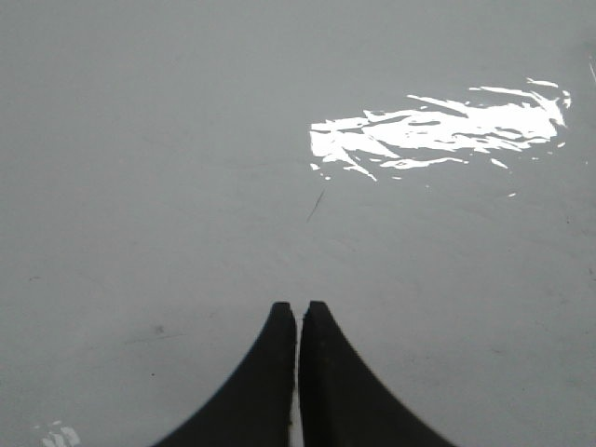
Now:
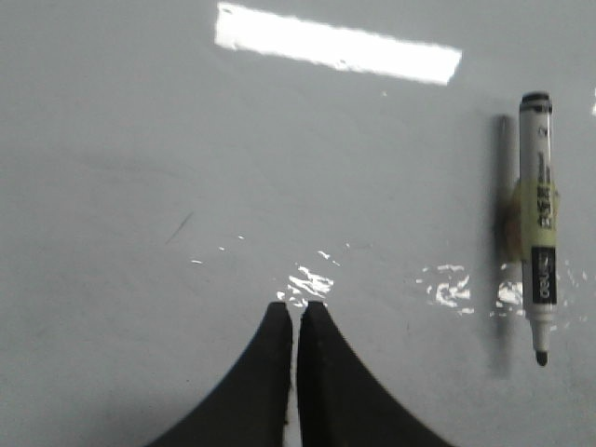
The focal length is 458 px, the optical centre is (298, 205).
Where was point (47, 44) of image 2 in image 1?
[187, 86]
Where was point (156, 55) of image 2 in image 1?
[270, 74]
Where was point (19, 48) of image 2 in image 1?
[168, 94]
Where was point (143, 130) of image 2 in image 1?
[270, 132]
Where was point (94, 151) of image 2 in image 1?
[234, 156]
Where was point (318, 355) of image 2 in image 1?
on the gripper
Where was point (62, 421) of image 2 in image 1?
hidden
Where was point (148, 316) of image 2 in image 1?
[304, 289]
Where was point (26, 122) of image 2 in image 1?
[180, 145]
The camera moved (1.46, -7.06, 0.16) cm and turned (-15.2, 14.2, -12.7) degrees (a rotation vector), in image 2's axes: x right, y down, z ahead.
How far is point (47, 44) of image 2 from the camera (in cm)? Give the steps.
Match in image 1: (187, 86)
Lens distortion: small
Without the rotation = (187, 86) rotated by (15.2, -14.2, 12.7) degrees = (85, -119)
Shift in y = -119 - 44 = -163 px
Pixels from centre = -119 - 205 = -324 px
Depth = (focal length * move down - pixels from centre * move ahead) / shift = (458 * (-7.06) - (-324) * 0.16) / (-163) = (-3233.48 - (-51.84)) / (-163) = -3181.64 / (-163) = 19.5 cm
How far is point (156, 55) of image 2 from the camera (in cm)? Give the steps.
Match in image 1: (270, 74)
Lens distortion: small
Without the rotation = (270, 74) rotated by (15.2, -14.2, 12.7) degrees = (191, -98)
Shift in y = -98 - 55 = -153 px
Pixels from centre = -98 - 205 = -303 px
Depth = (focal length * move down - pixels from centre * move ahead) / shift = (458 * (-7.06) - (-303) * 0.16) / (-153) = (-3233.48 - (-48.48)) / (-153) = -3185 / (-153) = 20.8 cm
